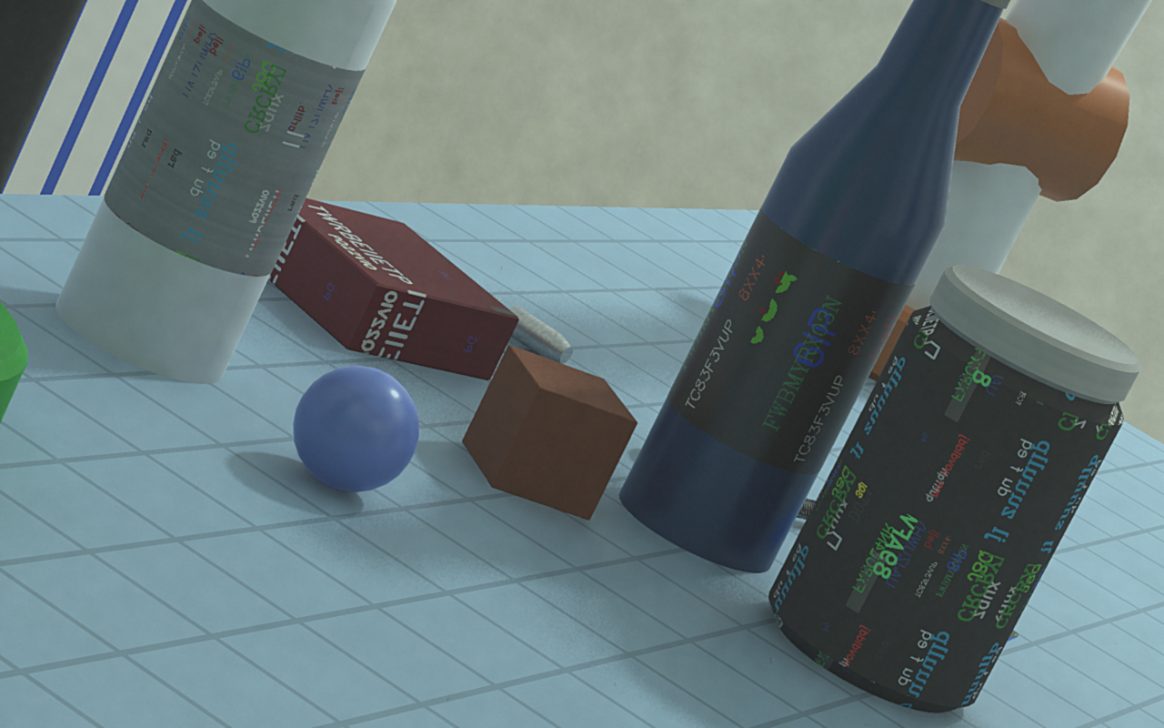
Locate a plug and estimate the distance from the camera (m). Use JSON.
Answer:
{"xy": [540, 337], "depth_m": 1.417}

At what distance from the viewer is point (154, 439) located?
1.11 metres

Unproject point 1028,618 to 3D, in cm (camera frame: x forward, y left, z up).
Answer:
(139.0, -17.1, -9.7)

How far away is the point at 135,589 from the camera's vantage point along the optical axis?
0.99 meters

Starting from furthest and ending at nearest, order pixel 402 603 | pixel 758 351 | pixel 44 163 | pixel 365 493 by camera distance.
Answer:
pixel 44 163, pixel 758 351, pixel 365 493, pixel 402 603

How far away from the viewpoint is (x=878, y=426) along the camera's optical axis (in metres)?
1.20

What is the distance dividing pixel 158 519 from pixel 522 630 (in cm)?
12.3

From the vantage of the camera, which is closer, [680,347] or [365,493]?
[365,493]

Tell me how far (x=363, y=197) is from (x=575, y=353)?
2525mm

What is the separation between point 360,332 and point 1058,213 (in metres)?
2.36

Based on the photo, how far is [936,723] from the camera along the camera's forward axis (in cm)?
121.0

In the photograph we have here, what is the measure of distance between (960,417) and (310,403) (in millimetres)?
212

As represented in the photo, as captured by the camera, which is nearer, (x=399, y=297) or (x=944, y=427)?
(x=944, y=427)

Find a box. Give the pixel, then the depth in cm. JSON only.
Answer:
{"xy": [390, 292], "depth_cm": 130.4}

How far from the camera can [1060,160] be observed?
164.2 centimetres

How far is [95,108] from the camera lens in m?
1.93

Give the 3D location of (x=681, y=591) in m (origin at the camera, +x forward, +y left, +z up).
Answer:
(1.218, -0.033, -0.076)

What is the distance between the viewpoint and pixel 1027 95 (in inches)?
63.88

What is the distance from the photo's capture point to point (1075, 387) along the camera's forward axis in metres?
1.18
